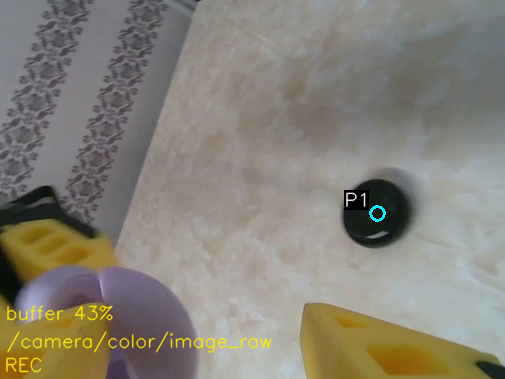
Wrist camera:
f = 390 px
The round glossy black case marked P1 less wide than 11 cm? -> Yep.
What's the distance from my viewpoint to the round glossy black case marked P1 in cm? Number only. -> 25.9
